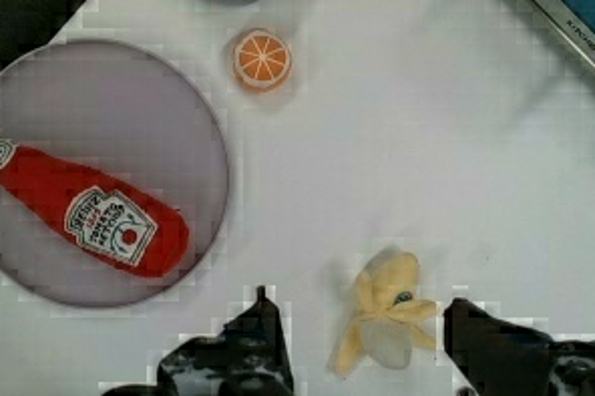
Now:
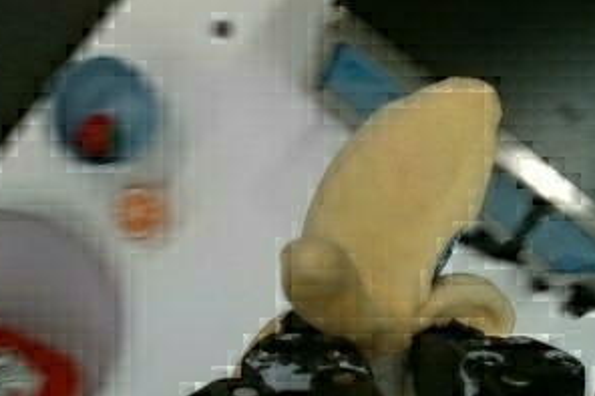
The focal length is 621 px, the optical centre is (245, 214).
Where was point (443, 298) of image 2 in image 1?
moved
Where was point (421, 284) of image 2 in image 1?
moved
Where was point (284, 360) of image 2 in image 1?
on the gripper
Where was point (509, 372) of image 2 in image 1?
on the gripper
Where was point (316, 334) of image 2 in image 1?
on the gripper
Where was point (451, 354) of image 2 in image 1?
on the gripper
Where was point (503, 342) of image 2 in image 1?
on the gripper
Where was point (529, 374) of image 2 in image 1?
on the gripper
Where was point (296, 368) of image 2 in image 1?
on the gripper
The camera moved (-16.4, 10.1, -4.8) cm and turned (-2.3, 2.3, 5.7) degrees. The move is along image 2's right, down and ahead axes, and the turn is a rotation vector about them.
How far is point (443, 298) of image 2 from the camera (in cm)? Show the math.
Same point in image 1: it moved, so can't triangulate
Estimated depth ≈ 15.1 cm
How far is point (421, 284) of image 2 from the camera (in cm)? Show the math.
Same point in image 1: it moved, so can't triangulate
Estimated depth ≈ 14.6 cm
